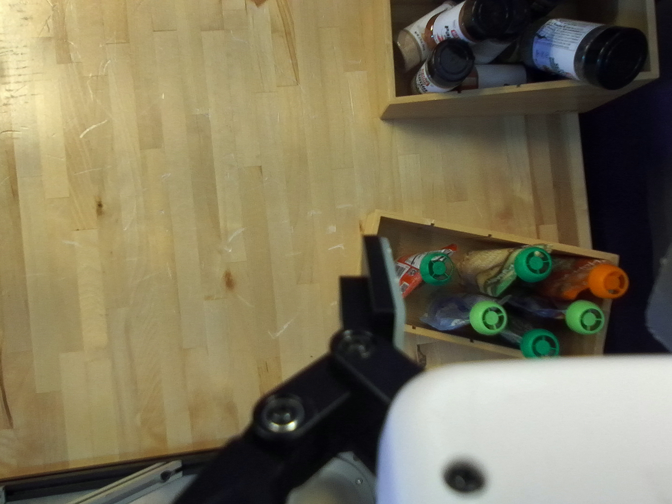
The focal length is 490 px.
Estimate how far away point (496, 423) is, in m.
0.079
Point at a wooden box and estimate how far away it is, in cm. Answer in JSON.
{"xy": [418, 235], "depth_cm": 60.4}
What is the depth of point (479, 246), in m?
0.608
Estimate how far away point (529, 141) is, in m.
0.625
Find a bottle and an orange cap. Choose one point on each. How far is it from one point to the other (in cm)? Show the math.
Bottle: pixel (592, 53), depth ≈ 45.4 cm
Orange cap: pixel (608, 279), depth ≈ 45.0 cm
Gap across the image ≈ 21.0 cm
Depth gap = 45.4 − 45.0 = 0.4 cm
Total distance = √(gap across the image² + depth gap²) = √(21.0² + 0.4²) = 21.0 cm
